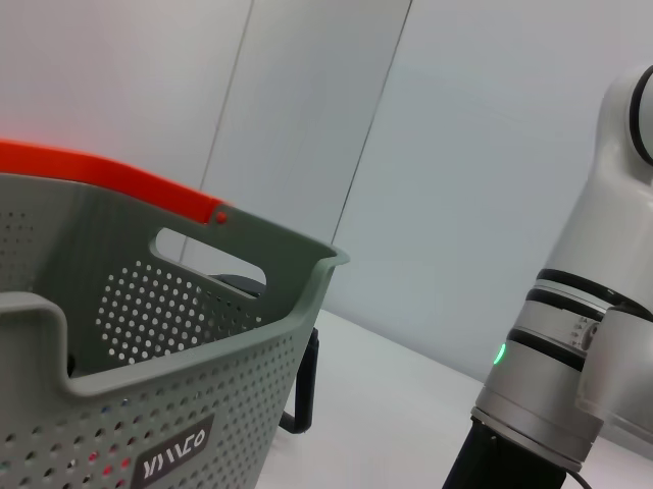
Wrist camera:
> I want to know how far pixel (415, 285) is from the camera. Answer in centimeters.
97.5 centimeters.
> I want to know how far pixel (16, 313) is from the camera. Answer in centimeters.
18.0 centimeters.
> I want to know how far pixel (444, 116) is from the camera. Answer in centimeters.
94.9 centimeters.
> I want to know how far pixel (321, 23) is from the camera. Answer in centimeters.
80.9 centimeters.
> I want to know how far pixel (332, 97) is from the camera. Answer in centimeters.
90.3 centimeters.
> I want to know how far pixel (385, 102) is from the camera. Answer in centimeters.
98.5 centimeters.
